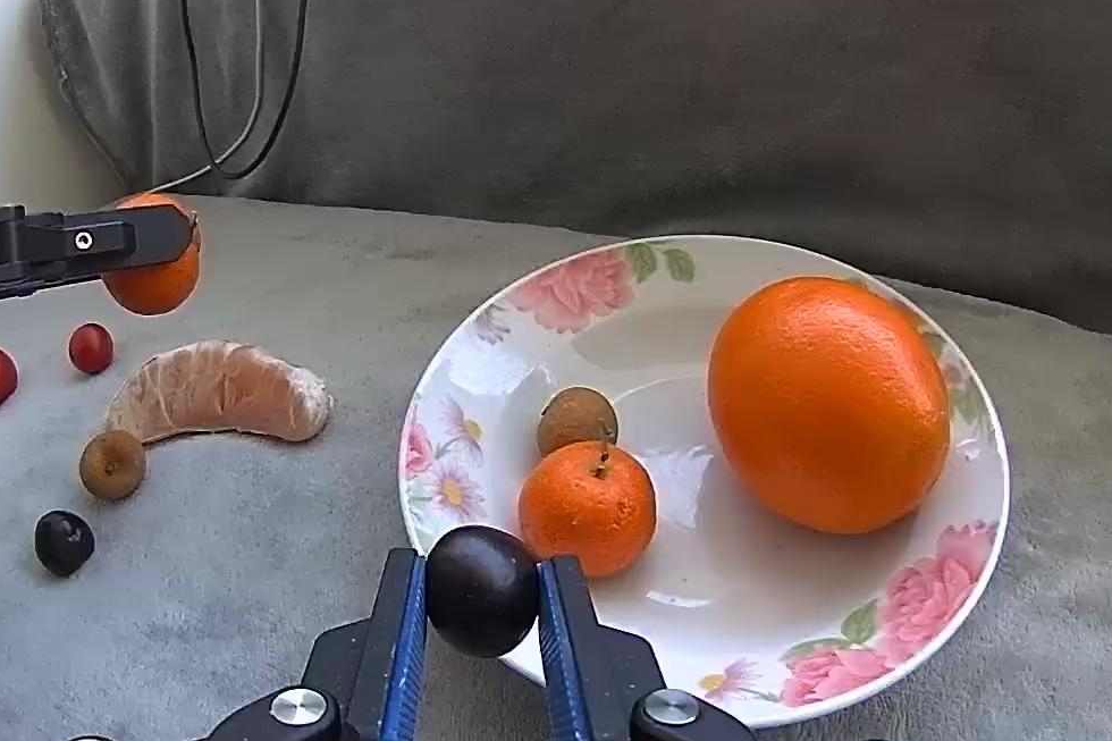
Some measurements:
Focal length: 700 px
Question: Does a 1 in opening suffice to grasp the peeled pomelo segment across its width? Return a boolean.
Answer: False

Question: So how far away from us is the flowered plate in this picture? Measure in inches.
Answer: Approx. 6.4 in.

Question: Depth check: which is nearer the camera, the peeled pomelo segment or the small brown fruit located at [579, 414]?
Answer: The small brown fruit.

